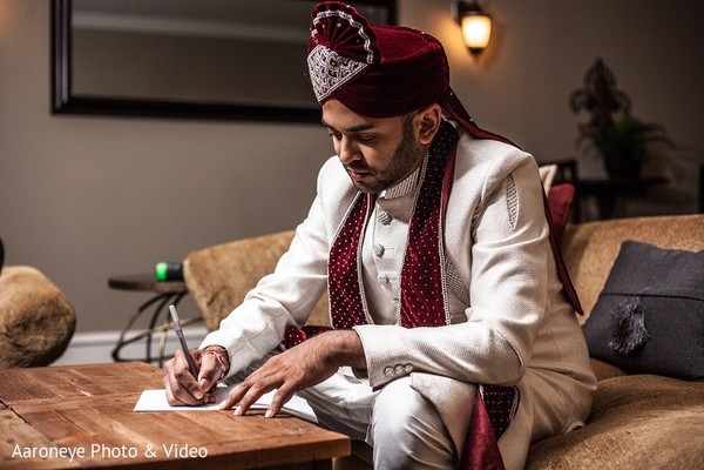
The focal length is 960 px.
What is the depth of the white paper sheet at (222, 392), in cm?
162.0
